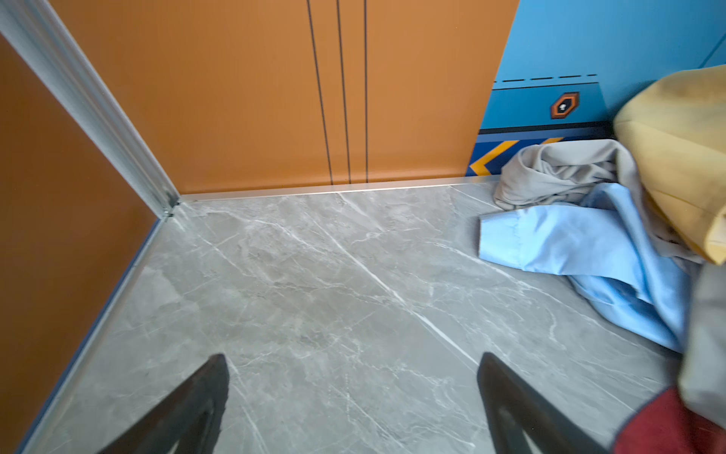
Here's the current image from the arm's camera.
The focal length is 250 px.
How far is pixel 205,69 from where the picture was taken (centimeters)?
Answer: Roughly 37.2 cm from the viewpoint.
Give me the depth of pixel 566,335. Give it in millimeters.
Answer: About 300 mm.
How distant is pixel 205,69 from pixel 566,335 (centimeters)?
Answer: Roughly 58.0 cm.
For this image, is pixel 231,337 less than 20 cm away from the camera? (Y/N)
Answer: N
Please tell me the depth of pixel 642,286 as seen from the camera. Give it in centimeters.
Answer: Approximately 28.4 cm.
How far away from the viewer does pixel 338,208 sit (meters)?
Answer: About 0.455 m.
